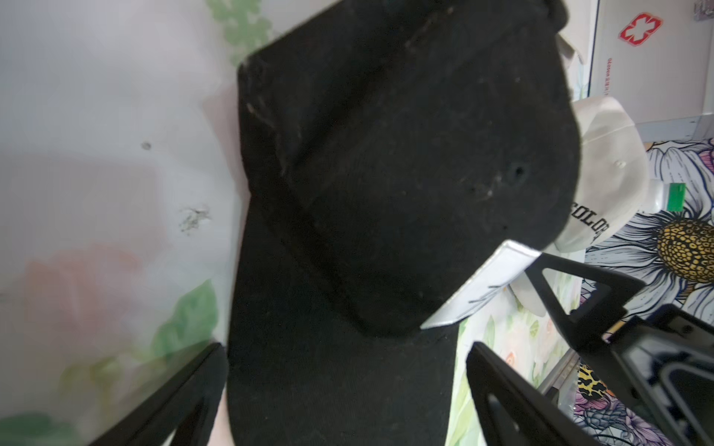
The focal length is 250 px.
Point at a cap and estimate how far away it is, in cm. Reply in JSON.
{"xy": [410, 151], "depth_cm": 7.3}
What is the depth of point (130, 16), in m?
0.075
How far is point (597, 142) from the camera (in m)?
0.252
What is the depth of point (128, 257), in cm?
7.9
